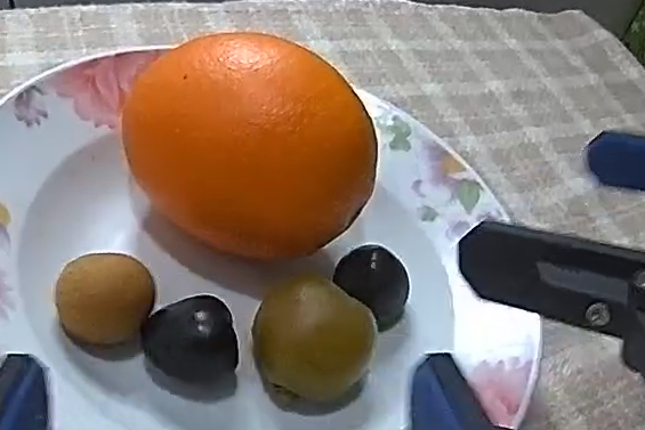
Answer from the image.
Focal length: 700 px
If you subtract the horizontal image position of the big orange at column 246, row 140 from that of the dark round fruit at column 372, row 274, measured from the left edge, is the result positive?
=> yes
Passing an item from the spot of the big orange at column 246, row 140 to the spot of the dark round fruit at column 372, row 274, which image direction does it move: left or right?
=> right
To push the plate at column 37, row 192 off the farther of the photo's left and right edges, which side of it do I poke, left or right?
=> left
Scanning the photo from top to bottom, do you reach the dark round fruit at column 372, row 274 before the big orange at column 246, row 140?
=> no
